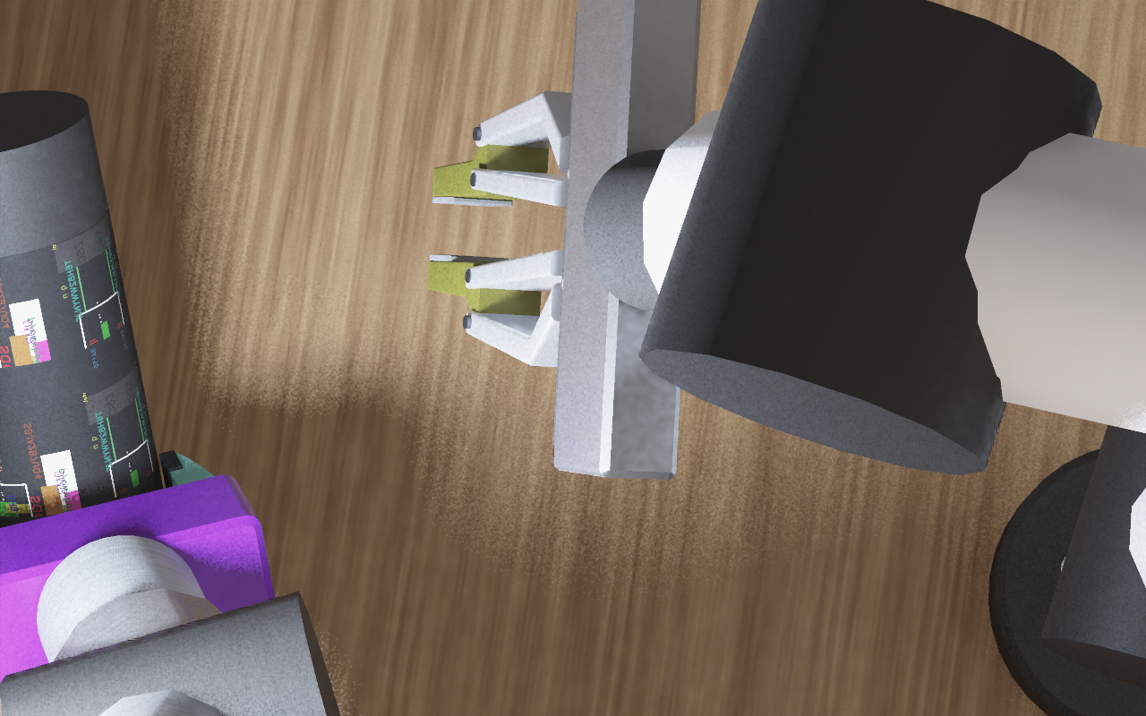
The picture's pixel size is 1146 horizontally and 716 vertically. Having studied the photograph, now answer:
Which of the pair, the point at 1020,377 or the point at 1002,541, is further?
the point at 1002,541

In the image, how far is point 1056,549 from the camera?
1.602 metres

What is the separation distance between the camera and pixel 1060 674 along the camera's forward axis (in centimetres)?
159.4

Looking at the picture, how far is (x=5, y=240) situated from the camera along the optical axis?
1431 mm

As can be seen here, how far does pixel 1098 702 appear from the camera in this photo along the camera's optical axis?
5.223ft

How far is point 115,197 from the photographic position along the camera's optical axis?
1665 mm

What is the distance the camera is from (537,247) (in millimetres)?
1660

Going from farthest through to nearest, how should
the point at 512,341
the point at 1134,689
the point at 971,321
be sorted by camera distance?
the point at 1134,689, the point at 512,341, the point at 971,321

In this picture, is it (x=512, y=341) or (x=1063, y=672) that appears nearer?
(x=512, y=341)

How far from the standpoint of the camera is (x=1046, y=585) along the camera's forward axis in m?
1.600

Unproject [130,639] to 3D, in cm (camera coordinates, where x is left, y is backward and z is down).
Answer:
(14.7, -128.7, 9.4)

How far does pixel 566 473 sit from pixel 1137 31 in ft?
1.028

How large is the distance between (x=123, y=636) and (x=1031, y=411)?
1.643 feet

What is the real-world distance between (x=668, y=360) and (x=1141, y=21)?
2.355ft

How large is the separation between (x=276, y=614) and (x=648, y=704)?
1.317ft

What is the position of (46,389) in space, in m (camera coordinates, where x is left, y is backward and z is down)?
(0.198, -1.454, 0.012)

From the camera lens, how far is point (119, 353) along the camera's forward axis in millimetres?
1472

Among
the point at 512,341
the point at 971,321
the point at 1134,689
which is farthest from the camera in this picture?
the point at 1134,689

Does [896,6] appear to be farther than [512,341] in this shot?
No

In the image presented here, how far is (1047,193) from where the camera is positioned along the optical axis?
0.981 m

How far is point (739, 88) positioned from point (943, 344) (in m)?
0.092

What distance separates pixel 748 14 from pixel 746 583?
0.813 feet

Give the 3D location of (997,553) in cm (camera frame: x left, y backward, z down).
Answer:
(-17.7, -161.4, 8.2)
